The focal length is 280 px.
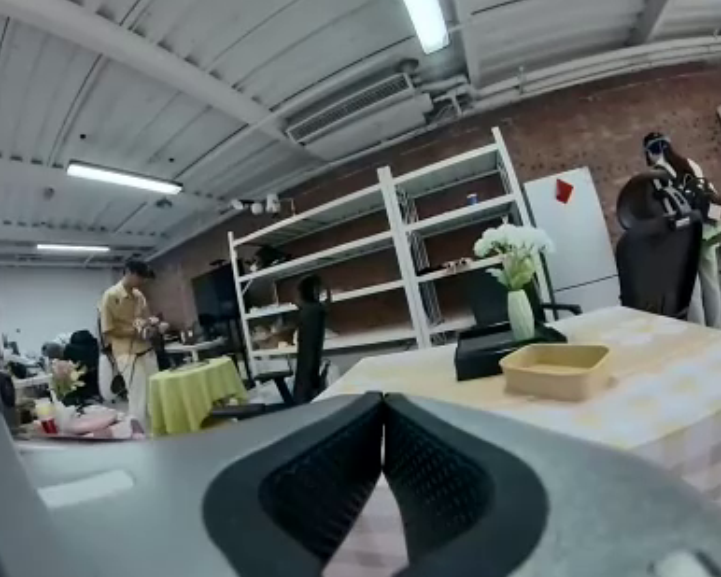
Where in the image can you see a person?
[126, 325]

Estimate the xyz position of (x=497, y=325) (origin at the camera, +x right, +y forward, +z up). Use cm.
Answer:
(39.7, 76.9, -11.6)

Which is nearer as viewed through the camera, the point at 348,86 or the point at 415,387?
the point at 415,387

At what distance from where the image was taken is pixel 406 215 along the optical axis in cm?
272.4

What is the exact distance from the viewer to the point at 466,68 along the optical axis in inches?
83.66

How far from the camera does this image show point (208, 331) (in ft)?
13.401

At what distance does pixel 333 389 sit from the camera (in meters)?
0.677

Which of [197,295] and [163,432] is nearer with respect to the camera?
[163,432]

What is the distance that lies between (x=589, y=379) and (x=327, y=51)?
2.556m

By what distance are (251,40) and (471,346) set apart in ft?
7.725

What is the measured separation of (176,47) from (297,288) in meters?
1.960

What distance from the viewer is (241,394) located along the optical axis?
6.341 feet

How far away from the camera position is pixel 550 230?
1.747 meters

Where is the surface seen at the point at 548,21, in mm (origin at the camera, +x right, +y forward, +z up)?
(1585, 1478, 2275)

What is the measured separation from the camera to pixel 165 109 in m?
1.983

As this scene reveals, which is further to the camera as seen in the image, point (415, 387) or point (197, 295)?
point (197, 295)

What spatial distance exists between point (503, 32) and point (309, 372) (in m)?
2.966

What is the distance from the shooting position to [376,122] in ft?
8.002
